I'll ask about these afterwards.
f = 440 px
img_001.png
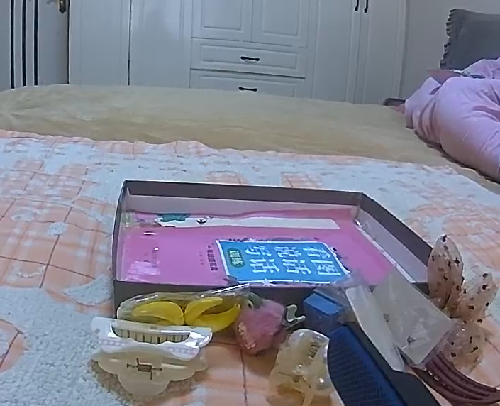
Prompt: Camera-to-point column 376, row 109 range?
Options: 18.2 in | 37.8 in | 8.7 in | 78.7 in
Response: 78.7 in

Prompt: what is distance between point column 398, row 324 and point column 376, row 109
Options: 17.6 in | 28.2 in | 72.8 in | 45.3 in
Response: 72.8 in

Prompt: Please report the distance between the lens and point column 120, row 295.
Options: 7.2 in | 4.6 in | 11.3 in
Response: 11.3 in

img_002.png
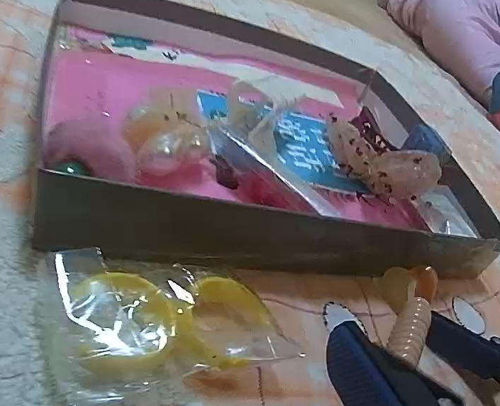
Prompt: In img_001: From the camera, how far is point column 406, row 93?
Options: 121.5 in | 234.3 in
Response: 121.5 in

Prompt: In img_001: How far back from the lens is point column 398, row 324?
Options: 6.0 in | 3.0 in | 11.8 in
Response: 11.8 in

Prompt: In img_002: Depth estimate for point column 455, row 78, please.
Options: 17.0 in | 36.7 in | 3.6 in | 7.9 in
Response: 36.7 in

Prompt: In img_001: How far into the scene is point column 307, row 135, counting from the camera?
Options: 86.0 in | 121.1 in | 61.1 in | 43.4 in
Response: 43.4 in

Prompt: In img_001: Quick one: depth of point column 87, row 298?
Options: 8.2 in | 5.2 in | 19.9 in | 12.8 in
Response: 12.8 in

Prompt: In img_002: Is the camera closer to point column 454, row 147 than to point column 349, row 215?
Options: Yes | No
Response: No

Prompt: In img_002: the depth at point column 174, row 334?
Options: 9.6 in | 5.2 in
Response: 5.2 in

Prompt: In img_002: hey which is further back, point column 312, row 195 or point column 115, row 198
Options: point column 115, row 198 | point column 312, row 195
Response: point column 312, row 195

